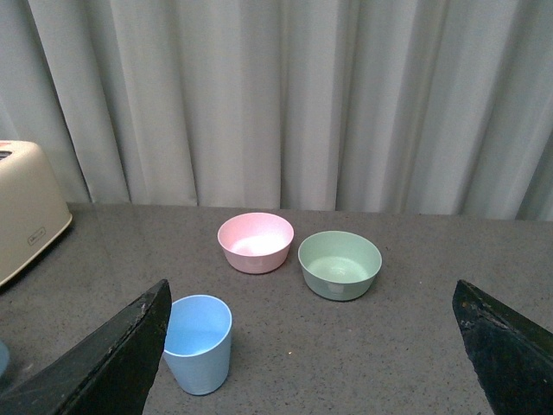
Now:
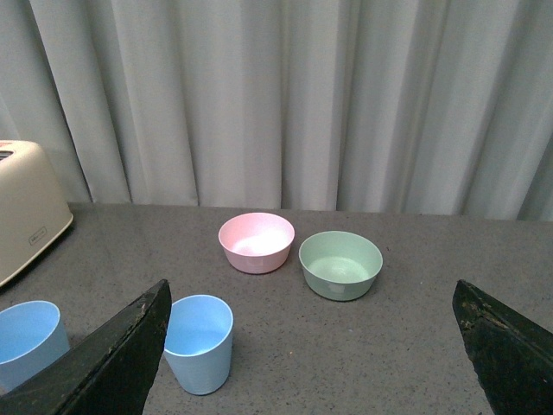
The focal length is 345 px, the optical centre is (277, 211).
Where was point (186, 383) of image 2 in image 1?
[185, 383]
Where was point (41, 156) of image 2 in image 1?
[40, 157]
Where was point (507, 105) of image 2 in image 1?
[506, 104]
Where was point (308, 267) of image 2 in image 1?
[308, 267]
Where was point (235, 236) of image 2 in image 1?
[234, 236]
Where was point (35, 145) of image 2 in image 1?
[34, 146]
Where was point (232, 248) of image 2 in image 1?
[231, 248]
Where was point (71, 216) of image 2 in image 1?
[70, 216]
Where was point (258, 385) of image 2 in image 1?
[257, 385]
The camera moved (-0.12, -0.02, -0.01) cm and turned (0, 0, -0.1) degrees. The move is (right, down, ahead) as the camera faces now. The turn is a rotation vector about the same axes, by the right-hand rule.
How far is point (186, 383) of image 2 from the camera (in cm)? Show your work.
Same point in image 1: (185, 383)
Lens distortion: small
Without the rotation = (185, 383) rotated by (0, 0, 0.1) degrees = (185, 383)
Shift in x = 185 − 186 = -1 px, too small to triangulate
Estimated depth ≈ 34.8 cm
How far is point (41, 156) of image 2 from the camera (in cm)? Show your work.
Same point in image 1: (40, 157)
Lens distortion: small
Without the rotation = (40, 157) rotated by (0, 0, 0.1) degrees = (40, 157)
Shift in x = 40 − 41 = -1 px, too small to triangulate
Estimated depth ≈ 56.0 cm
